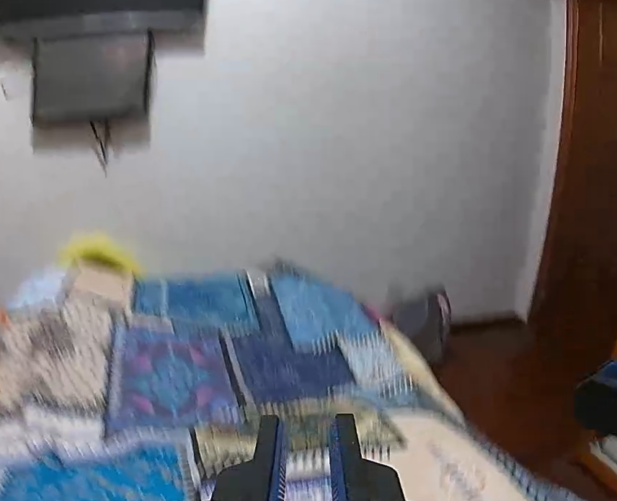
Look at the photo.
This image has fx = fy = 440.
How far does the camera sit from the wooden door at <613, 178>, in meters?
1.65m
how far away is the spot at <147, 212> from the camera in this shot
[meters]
1.49m
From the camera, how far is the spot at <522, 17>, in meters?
1.81m
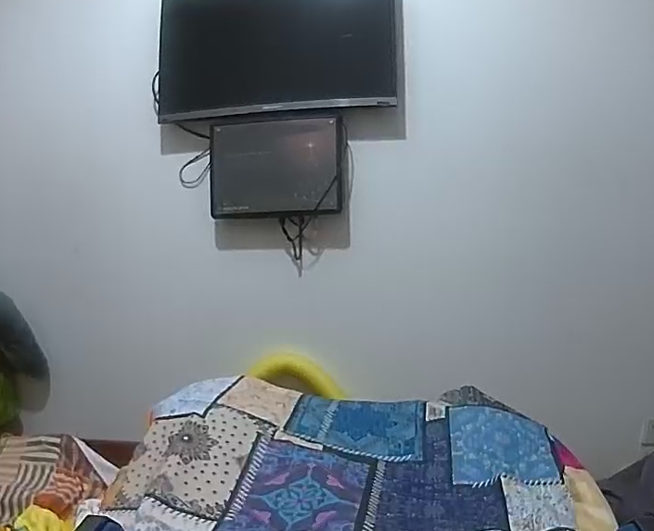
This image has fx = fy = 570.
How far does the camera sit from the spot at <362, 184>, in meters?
1.72m
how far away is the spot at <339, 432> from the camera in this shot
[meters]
1.03m
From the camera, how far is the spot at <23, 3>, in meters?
1.84m
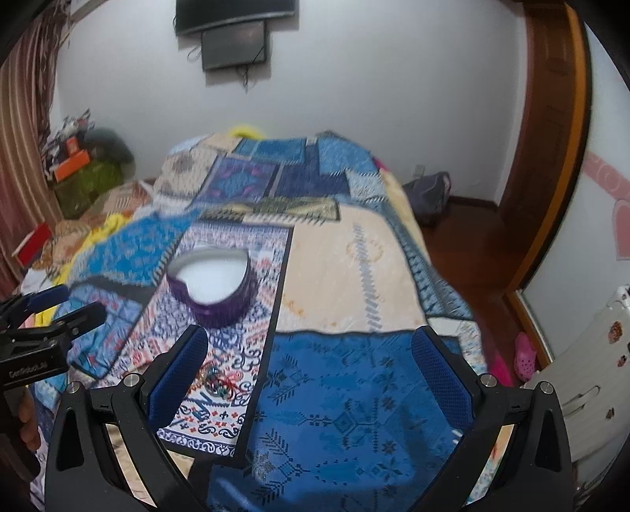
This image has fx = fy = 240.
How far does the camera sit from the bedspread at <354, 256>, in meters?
0.33m
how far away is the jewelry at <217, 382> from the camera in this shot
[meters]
0.18m
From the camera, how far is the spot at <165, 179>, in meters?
0.62m
